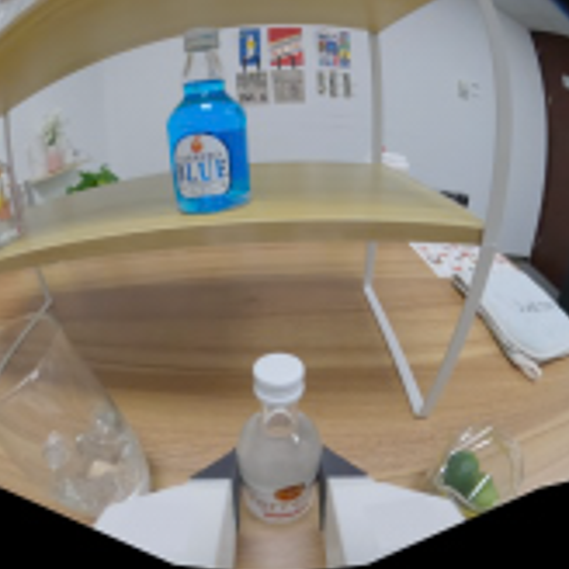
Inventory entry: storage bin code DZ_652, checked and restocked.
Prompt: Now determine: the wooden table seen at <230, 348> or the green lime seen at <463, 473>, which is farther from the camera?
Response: the wooden table

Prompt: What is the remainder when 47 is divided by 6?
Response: 5

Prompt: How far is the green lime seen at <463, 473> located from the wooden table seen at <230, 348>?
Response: roughly 9.1 inches

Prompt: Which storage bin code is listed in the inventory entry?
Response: DZ_652

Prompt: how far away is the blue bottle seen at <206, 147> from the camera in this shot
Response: roughly 4.8 inches

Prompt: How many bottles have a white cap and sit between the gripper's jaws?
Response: One

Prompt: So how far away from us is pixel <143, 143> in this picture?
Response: roughly 66.9 inches

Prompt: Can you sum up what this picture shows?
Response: A gripper holds a clear bottle with a white cap at a wooden table, with a shelf unit, glass containers and other items around it.

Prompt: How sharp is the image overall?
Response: Rather blurry and low-resolution

